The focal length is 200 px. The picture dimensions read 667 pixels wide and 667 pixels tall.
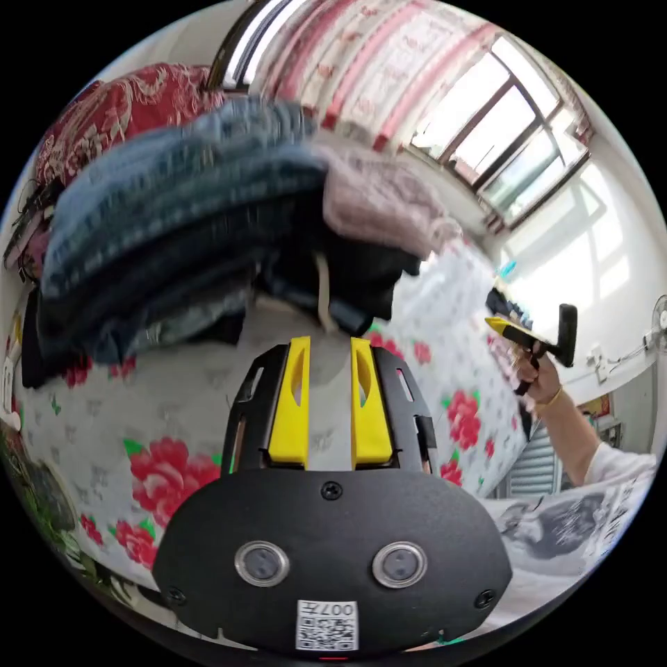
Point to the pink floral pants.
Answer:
(379, 201)

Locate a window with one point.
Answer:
(514, 140)

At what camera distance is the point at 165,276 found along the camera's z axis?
4.67 inches

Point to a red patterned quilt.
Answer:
[126, 105]
